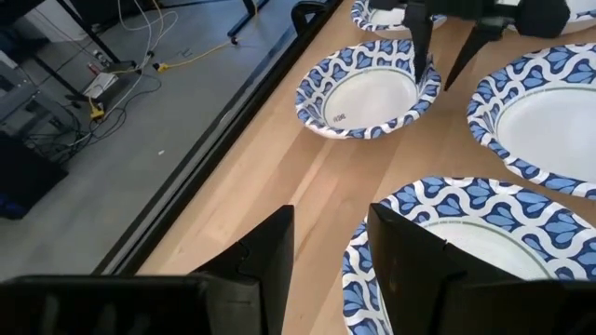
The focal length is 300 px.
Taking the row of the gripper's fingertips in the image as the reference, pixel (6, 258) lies below it.
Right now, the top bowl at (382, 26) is 415 millimetres from the gripper tips.
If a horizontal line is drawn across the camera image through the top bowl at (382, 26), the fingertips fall below it.
